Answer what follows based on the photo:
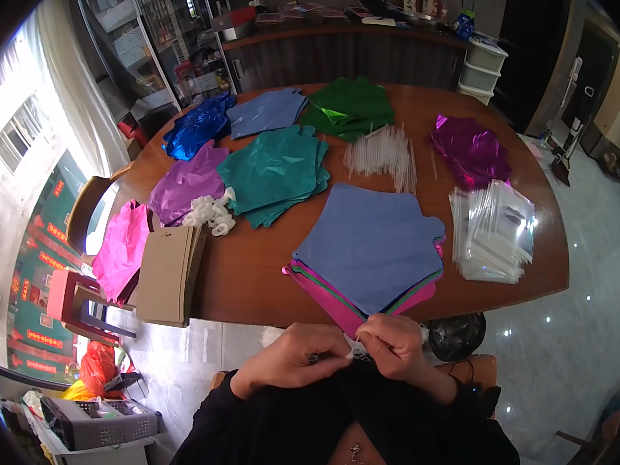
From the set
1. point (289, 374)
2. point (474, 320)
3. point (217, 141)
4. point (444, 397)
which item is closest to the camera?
point (289, 374)

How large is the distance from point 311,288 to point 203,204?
261mm

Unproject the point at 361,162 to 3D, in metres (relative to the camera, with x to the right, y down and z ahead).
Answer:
(0.109, -0.149, 0.481)

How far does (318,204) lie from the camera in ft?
1.499

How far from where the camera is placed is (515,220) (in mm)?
382

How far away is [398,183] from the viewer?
45.0 cm

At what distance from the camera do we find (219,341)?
1.089m

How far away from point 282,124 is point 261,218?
28.3cm

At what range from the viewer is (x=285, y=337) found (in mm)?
233

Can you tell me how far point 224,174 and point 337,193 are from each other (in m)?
0.262

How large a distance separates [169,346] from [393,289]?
4.365 ft

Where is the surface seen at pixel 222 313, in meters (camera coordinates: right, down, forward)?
(-0.147, 0.136, 0.364)

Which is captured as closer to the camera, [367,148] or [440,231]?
[440,231]

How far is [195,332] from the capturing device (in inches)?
43.39

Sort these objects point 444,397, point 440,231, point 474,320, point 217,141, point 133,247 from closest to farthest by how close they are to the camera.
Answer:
point 444,397 < point 440,231 < point 133,247 < point 217,141 < point 474,320

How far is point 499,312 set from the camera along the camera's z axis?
0.953 m

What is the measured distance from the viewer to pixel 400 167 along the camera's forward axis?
46.4 centimetres

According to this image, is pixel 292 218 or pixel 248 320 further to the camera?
pixel 292 218

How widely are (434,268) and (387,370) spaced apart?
0.667 ft

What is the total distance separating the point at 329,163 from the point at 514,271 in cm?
45.4

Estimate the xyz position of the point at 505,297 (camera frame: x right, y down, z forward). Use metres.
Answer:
(0.368, 0.123, 0.322)

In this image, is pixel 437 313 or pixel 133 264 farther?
pixel 133 264

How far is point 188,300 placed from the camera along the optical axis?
1.188 feet
